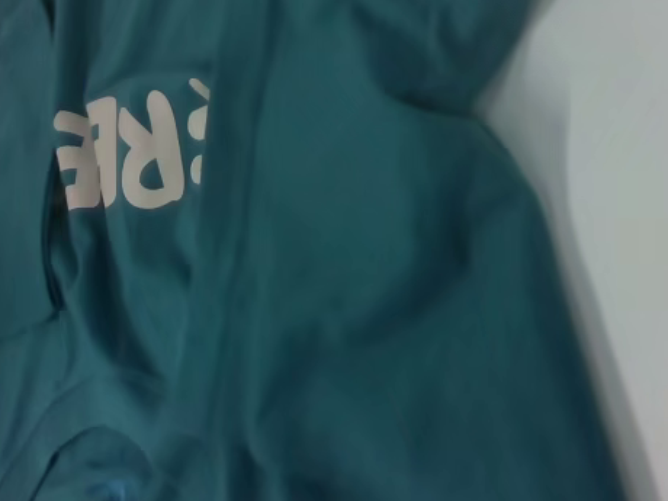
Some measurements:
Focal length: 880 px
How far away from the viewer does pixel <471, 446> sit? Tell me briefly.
Roughly 10.4 inches from the viewpoint.
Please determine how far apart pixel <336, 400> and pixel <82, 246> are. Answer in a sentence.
I'd say 7.5 inches.
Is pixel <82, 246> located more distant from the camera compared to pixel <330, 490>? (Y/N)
Y
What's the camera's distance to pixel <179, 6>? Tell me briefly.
Estimated at 16.4 inches.
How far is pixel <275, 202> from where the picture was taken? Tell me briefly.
Approximately 13.0 inches.
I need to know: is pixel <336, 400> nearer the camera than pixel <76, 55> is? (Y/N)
Y
